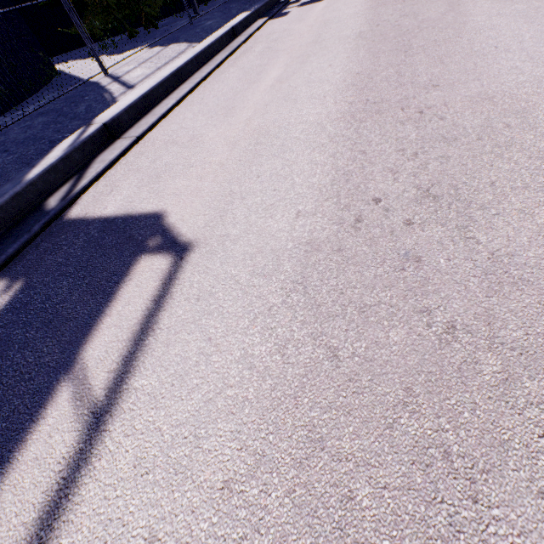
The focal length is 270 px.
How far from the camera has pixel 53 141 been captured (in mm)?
4559

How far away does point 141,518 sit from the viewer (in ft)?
3.30

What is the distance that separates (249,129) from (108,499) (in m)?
3.21

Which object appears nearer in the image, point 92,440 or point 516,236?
point 92,440

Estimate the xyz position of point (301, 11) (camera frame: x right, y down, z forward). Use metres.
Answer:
(0.78, -6.95, 7.25)

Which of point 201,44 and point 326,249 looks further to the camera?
point 201,44

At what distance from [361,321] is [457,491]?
2.15 feet

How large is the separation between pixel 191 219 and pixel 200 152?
1.19 metres

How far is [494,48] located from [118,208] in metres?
4.31

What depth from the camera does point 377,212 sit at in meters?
1.75

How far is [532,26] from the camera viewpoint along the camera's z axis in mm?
3102

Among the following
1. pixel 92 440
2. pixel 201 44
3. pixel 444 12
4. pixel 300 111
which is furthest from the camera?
pixel 201 44

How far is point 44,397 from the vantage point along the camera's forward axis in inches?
56.4

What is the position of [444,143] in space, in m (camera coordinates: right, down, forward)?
(1.31, -0.98, 2.06)

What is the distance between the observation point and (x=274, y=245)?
1.77 m

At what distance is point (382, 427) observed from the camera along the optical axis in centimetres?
102

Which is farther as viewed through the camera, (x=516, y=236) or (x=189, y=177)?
(x=189, y=177)

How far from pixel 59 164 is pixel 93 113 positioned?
3.19 meters

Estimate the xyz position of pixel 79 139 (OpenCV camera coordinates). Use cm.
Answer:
(-233, -160, 329)

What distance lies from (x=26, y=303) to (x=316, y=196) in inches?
88.3

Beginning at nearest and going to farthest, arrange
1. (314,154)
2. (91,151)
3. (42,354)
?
(42,354)
(314,154)
(91,151)

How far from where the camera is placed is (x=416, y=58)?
10.8ft

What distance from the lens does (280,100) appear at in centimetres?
341
